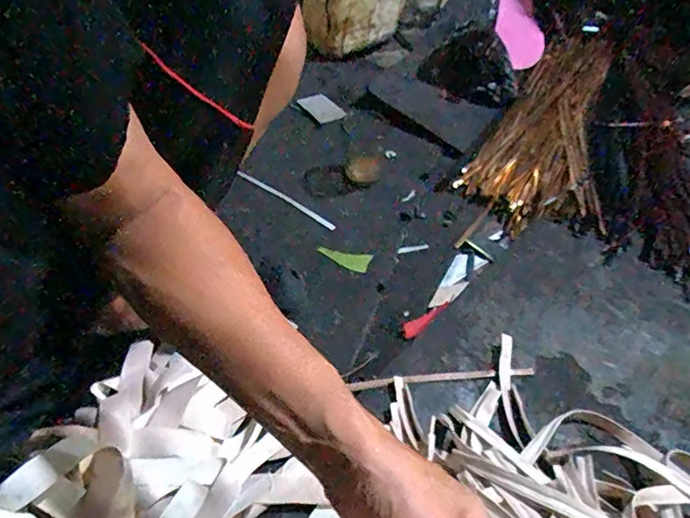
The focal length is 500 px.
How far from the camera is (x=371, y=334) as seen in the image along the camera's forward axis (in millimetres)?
617

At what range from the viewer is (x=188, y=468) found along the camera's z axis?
0.485m

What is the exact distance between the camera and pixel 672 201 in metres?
0.772

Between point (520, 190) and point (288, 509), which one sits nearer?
point (288, 509)

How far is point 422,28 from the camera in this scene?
3.456 ft

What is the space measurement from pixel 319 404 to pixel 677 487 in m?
0.361

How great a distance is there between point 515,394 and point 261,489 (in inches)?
11.36

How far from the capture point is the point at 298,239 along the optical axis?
0.694 meters

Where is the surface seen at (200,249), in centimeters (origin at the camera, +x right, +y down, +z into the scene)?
(-9.7, -0.6, 33.8)

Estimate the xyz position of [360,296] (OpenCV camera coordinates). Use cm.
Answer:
(2.0, 4.8, 65.1)

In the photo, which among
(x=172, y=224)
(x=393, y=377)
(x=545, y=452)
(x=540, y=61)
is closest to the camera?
(x=172, y=224)

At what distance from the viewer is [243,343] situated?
31.9cm

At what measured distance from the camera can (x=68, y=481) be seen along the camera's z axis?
449mm

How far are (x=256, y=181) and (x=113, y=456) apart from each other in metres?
0.412

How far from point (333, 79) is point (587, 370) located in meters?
0.671

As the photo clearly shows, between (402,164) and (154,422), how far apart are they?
51.9 cm

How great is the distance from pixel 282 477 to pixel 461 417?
7.64 inches

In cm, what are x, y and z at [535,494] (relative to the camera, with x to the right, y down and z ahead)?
(16.1, 19.8, 42.4)

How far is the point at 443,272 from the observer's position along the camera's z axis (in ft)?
2.257

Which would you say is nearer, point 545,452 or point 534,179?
point 545,452

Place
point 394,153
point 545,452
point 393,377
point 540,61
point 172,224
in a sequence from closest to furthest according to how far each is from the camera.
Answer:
point 172,224
point 545,452
point 393,377
point 394,153
point 540,61

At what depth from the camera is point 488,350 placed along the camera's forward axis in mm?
599
